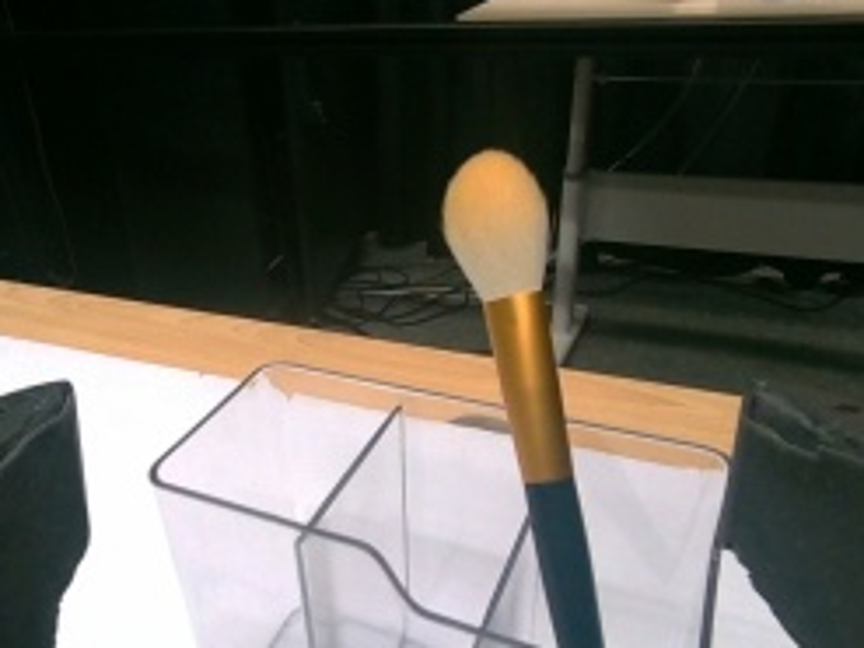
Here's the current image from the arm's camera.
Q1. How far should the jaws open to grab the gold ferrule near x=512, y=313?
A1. 0.5 in.

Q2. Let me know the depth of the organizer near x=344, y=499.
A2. 7.3 in.

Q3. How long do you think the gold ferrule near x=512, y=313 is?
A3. 1.7 in.

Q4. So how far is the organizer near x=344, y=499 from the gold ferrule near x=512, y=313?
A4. 2.4 in.

